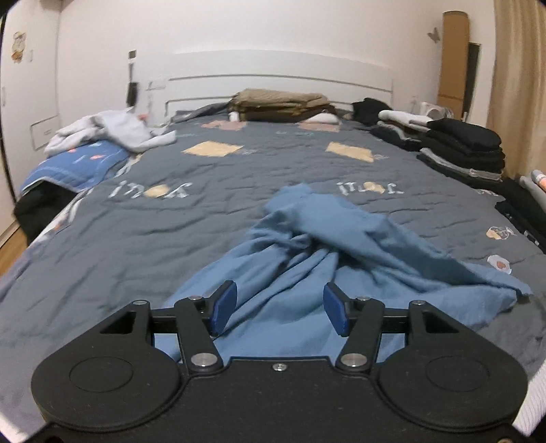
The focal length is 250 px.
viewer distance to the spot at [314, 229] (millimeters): 326
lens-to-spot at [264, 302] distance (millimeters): 269
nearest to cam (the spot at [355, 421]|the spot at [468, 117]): spot at [355, 421]
